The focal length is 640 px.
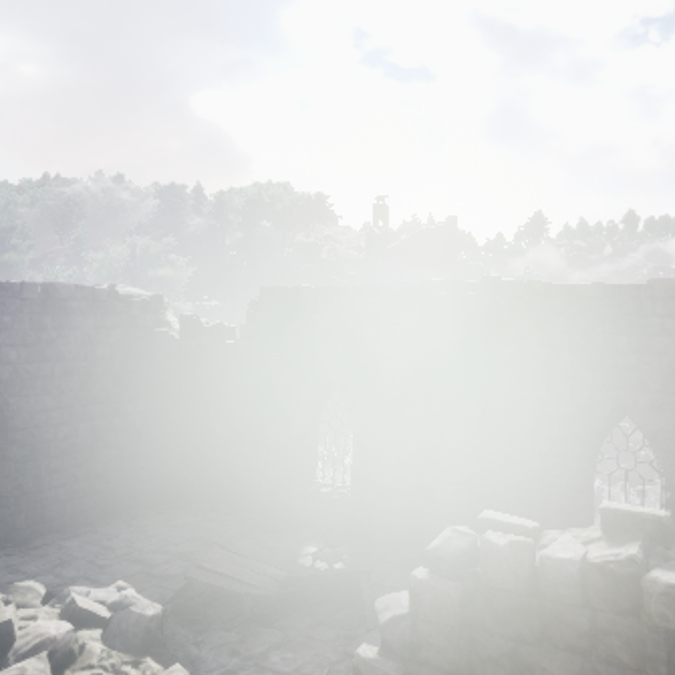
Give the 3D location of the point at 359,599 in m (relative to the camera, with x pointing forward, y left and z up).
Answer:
(14.58, -0.60, -5.42)

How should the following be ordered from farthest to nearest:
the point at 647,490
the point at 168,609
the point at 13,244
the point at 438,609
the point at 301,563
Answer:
the point at 13,244 > the point at 647,490 > the point at 301,563 > the point at 168,609 > the point at 438,609

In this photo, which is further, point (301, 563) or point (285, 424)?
point (285, 424)

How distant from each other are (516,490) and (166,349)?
1167 centimetres

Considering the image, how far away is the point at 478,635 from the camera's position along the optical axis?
5.94 m

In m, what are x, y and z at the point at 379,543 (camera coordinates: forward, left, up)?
(18.06, -1.27, -5.34)

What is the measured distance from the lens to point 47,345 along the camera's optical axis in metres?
18.5

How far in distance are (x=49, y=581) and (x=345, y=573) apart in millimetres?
6717

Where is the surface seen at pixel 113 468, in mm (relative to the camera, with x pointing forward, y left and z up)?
(20500, 6279, -3624)

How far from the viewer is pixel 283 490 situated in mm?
20338

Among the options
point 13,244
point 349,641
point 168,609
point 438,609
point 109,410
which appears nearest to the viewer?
point 438,609

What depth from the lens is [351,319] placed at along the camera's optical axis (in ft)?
61.3

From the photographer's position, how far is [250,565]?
1500 cm

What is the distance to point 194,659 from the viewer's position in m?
12.4

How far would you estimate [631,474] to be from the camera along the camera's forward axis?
38677 millimetres

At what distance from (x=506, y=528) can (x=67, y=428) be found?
15741 mm

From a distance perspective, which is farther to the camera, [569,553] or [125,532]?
[125,532]

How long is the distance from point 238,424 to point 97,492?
13.8ft

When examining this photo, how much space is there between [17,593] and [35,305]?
23.6 feet

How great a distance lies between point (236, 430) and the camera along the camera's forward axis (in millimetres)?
21495

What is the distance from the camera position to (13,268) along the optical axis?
80.1 meters

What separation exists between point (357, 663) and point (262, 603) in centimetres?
828

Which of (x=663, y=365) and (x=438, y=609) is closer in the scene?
(x=438, y=609)
